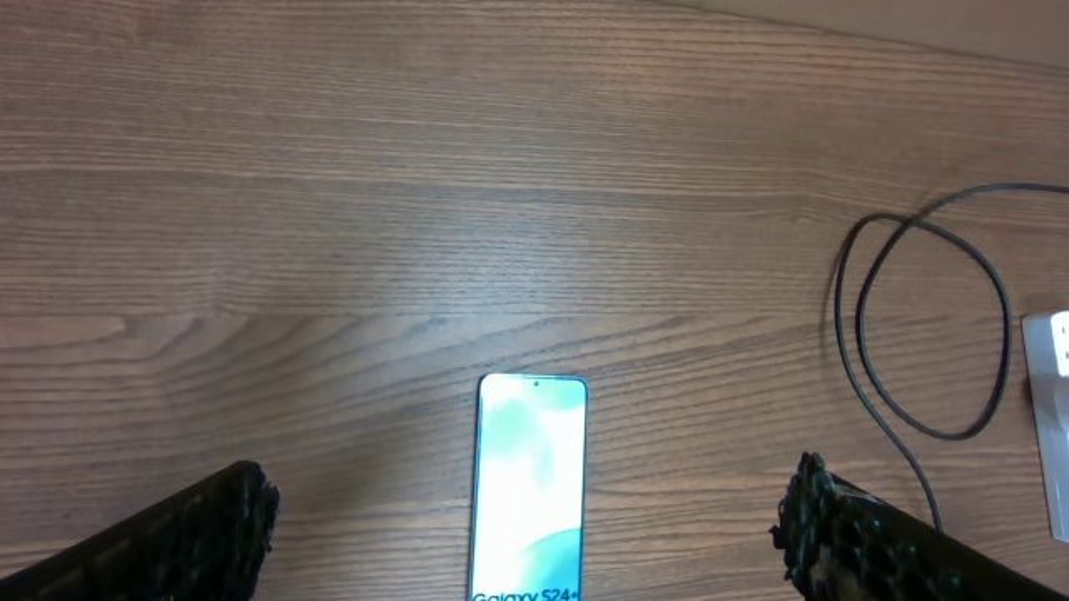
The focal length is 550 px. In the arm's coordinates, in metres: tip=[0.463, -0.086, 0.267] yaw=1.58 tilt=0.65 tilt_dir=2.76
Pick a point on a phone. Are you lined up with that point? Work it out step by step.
Phone: at (531, 406)
Spot straight below the gripper: (416, 405)
Offset right in the image ≈ 0.075 m
Offset up in the image ≈ 0.000 m
Image right, in the arm's axes = (cos(yaw), sin(yaw)) = (cos(1.58), sin(1.58)) = (-0.009, 1.000)
Image up, in the arm's axes = (-sin(yaw), cos(yaw)) = (-1.000, -0.009)
Move = offset right × image right + offset up × image up = 0.075 × (-0.009, 1.000) + 0.000 × (-1.000, -0.009) = (-0.001, 0.075) m
Goal = tip + move = (0.463, -0.086) + (-0.001, 0.075) = (0.462, -0.011) m
Distance to move = √((-0.001)² + 0.075²) = 0.075 m
Lined up (within 0.02 m)? 0.075 ≥ 0.02, so no
